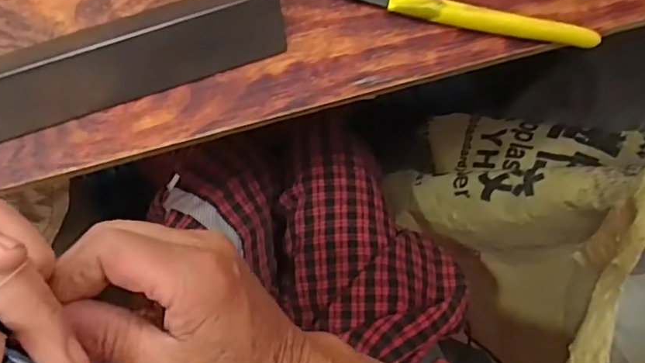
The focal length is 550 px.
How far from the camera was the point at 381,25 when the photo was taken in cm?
36.5

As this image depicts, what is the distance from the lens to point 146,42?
0.330m

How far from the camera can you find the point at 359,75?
0.357m

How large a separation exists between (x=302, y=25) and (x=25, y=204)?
1.618 ft

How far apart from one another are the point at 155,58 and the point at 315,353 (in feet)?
0.664

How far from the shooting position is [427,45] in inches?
14.33

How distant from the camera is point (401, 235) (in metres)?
0.585

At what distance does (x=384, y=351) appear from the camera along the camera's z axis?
1.622 ft

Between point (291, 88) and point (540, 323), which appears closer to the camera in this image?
point (291, 88)

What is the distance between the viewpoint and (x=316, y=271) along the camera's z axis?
1.807 ft

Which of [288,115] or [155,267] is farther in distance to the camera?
[288,115]

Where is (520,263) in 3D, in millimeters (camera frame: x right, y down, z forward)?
(272, 113, 765)

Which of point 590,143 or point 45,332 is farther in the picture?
point 590,143

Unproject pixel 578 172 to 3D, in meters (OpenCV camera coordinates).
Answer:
(0.267, -0.009, 0.588)

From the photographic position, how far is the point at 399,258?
0.550 metres

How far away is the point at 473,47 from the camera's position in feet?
1.203

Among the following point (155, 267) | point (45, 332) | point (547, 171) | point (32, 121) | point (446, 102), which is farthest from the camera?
point (446, 102)

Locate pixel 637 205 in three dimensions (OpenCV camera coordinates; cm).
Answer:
(25.6, 2.0, 45.9)

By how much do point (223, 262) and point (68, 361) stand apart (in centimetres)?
7.0

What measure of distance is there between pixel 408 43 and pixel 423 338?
0.899ft

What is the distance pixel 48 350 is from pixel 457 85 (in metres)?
0.924

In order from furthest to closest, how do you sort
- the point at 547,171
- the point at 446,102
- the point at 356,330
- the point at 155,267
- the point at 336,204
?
1. the point at 446,102
2. the point at 547,171
3. the point at 336,204
4. the point at 356,330
5. the point at 155,267

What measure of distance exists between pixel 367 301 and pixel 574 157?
40.4cm
